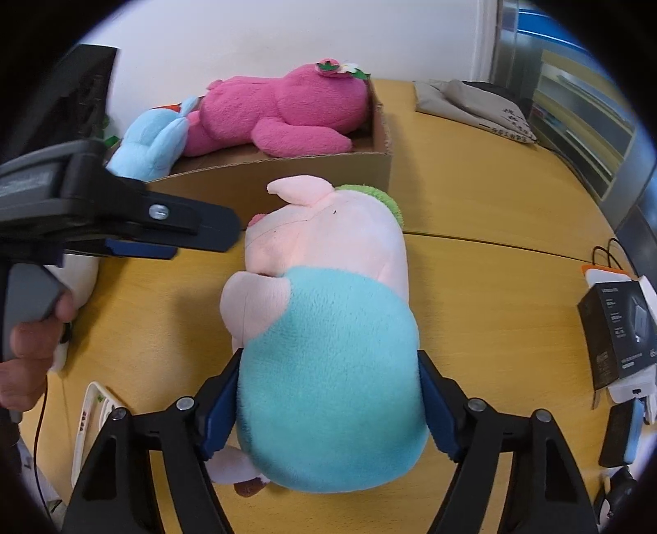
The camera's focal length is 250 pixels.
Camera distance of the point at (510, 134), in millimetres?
372 millimetres

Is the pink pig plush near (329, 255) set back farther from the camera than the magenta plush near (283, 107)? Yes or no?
no

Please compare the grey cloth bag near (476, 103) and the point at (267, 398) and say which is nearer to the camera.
the point at (267, 398)

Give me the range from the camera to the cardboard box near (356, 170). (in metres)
0.169 metres

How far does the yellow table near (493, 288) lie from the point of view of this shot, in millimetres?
189 millimetres

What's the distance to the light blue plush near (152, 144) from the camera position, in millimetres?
236 millimetres

